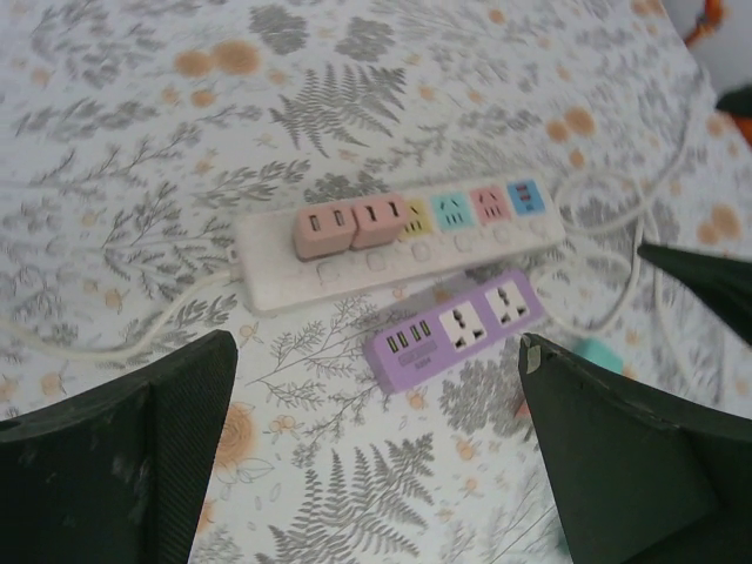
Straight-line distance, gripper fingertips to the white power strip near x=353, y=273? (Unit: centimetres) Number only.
22.2
